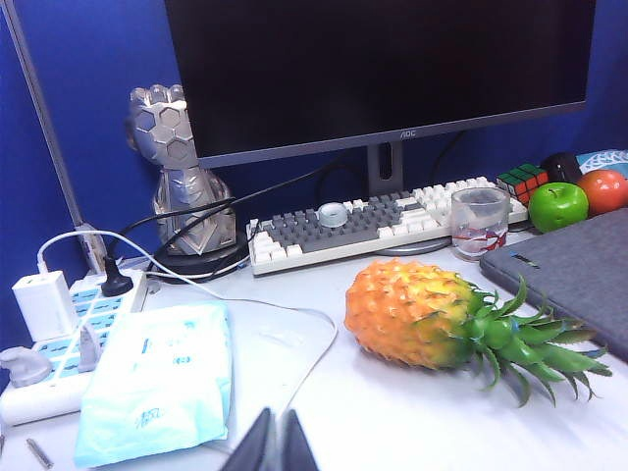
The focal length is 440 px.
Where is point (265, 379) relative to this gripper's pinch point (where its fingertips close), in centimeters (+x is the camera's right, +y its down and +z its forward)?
(-4.8, 10.5, 35.3)

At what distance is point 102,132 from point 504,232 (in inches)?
24.49

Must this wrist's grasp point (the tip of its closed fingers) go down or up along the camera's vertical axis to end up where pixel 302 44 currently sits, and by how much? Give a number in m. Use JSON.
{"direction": "up", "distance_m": 0.290}

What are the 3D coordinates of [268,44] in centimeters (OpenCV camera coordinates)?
(-7.0, -24.8, 57.7)

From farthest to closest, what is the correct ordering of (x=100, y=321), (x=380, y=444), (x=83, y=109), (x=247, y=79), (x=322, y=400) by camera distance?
1. (x=83, y=109)
2. (x=247, y=79)
3. (x=100, y=321)
4. (x=322, y=400)
5. (x=380, y=444)

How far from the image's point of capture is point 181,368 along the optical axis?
39.4 centimetres

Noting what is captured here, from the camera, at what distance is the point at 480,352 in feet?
1.34

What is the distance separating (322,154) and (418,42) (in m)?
0.25

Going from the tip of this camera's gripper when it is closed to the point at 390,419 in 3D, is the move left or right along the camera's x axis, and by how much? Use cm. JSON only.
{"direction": "right", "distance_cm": 6.7}

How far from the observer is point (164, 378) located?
0.38 metres

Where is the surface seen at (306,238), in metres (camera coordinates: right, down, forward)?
(-0.024, 0.003, 0.687)

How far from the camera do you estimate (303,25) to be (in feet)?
1.90

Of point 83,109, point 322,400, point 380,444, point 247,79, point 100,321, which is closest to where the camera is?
point 380,444

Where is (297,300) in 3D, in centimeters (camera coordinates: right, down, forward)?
(-3.3, 8.5, 59.0)

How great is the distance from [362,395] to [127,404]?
0.658 feet

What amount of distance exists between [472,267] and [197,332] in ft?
1.25

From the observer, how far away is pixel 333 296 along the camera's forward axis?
1.930 feet

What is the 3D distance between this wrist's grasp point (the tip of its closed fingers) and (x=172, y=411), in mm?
296

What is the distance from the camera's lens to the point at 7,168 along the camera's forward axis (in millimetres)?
559

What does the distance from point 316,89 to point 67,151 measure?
0.40 metres

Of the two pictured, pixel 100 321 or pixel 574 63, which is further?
pixel 574 63

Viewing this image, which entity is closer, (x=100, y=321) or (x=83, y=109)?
(x=100, y=321)

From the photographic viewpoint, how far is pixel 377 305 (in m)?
0.41

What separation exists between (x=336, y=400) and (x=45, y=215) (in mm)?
502

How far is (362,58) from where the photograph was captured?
611mm

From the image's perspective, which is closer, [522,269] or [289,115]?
[522,269]

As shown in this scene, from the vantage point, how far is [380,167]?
783mm
